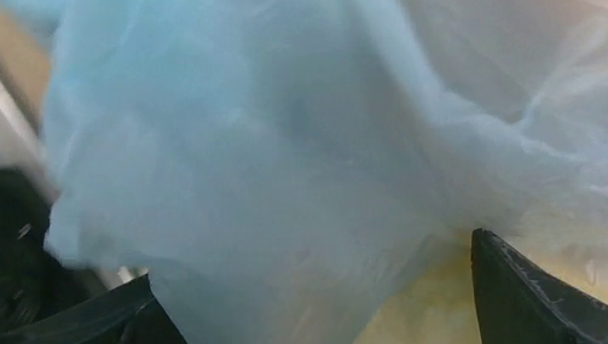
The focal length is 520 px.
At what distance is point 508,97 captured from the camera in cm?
13.8

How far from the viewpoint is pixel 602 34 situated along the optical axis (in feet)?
0.439

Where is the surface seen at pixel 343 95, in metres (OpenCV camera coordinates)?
(0.010, -0.019, 0.126)

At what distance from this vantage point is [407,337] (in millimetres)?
156

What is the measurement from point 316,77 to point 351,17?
0.017 meters

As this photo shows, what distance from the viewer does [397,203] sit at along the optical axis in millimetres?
134

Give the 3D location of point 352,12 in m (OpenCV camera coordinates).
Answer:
(0.012, -0.038, 0.123)

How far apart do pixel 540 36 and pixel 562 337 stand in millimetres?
96

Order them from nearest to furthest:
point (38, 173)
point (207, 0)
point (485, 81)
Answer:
1. point (207, 0)
2. point (485, 81)
3. point (38, 173)

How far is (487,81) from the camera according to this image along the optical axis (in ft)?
0.456

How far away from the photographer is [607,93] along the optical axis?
0.429 feet

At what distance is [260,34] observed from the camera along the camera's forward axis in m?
0.121

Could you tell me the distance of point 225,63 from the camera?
0.120 metres

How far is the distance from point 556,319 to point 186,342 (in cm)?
7.0

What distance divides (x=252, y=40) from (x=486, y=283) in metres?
0.080

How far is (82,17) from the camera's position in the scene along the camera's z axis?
0.410 ft

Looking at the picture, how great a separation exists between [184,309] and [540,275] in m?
0.072

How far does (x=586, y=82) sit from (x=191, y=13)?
0.104 meters

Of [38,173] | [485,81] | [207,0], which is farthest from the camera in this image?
[38,173]

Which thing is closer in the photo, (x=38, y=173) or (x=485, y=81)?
(x=485, y=81)

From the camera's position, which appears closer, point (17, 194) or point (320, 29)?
point (320, 29)

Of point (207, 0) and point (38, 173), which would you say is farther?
point (38, 173)

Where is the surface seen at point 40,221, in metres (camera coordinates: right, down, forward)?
(-0.097, 0.018, 0.211)
